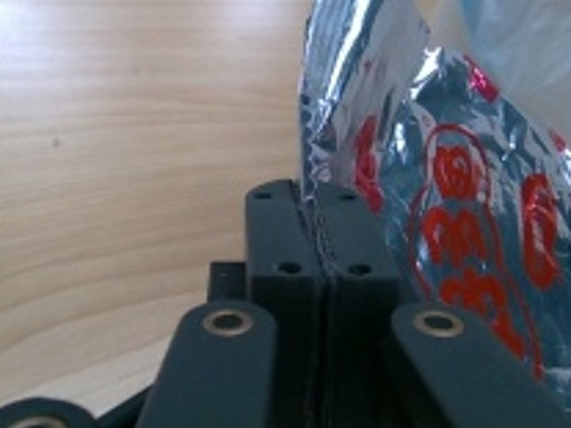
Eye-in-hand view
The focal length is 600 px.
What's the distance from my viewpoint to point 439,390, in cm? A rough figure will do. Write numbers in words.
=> seven centimetres
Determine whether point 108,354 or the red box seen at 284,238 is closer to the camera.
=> no red box in view
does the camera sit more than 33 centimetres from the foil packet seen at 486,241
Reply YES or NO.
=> NO
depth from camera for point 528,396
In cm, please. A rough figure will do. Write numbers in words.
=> six centimetres
